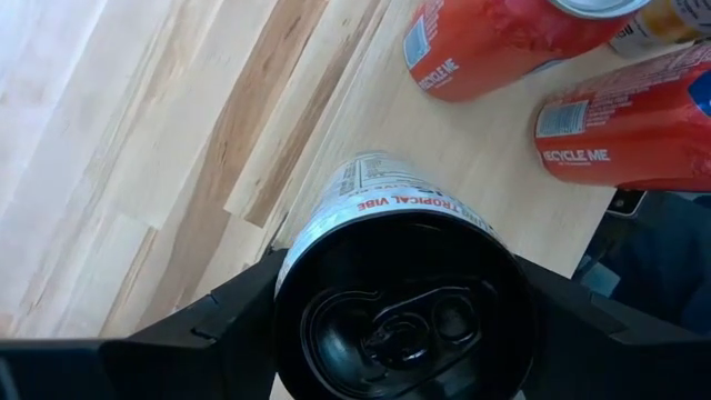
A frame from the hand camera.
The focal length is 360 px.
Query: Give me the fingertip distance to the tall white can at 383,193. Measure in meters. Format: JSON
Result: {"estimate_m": 0.032}
